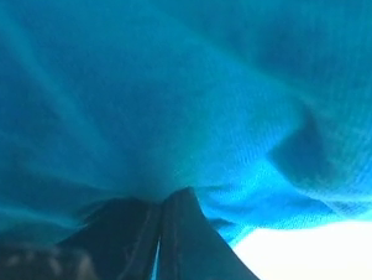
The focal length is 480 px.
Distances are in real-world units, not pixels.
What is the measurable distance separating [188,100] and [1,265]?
0.254 feet

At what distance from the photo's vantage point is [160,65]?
10.1cm

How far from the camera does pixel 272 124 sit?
0.378 ft

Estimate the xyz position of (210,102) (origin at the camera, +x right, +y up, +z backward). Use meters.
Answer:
(0.006, 0.009, -0.109)

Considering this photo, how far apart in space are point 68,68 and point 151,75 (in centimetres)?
1.8

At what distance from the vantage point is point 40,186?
0.12 metres

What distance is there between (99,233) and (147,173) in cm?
3.1

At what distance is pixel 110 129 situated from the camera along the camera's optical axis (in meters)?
0.11

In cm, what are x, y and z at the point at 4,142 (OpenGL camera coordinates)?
(-4.4, 0.0, -11.5)

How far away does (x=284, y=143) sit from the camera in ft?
0.39

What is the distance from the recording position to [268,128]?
0.12 metres

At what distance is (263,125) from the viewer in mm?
116

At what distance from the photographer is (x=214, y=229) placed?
0.10 metres

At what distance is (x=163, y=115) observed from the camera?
11.0 cm

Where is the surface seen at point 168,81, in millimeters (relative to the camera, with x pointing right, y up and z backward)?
(-4, 13, -104)
